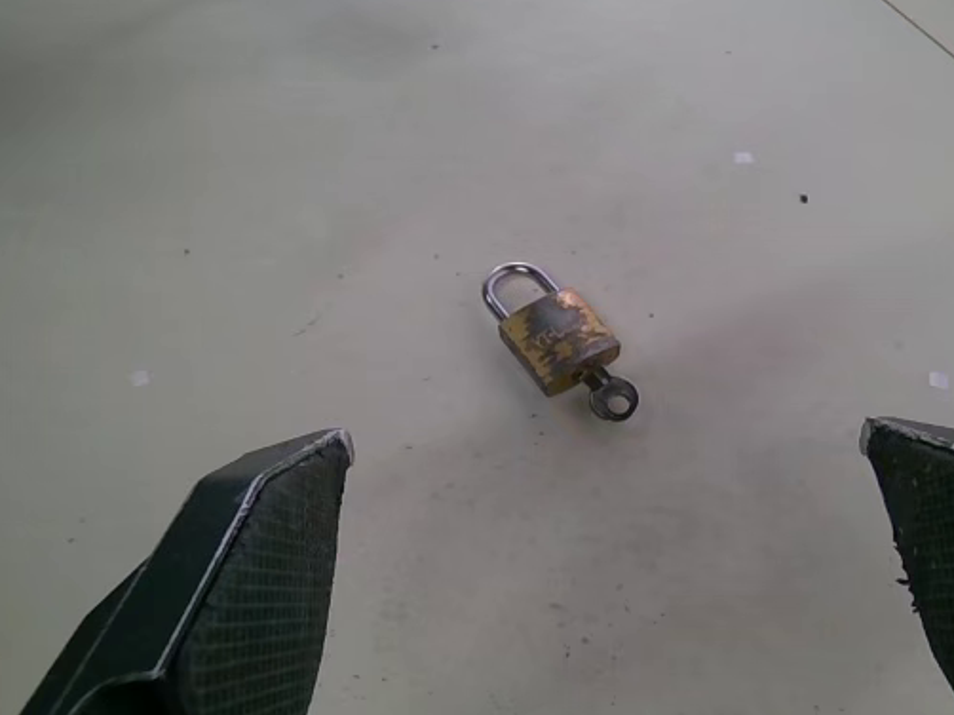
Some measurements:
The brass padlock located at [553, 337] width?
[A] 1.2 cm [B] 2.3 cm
B

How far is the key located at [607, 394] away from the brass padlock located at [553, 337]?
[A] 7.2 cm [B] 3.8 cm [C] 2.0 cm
C

